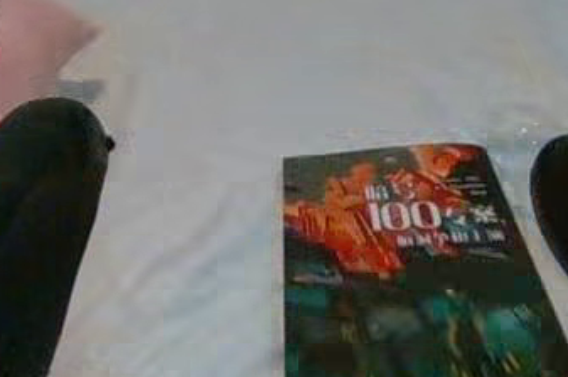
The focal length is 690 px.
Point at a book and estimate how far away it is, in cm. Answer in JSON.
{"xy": [420, 280], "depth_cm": 39.6}
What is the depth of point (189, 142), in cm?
54.5
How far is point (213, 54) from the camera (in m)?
0.68
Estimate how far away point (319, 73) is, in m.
0.64
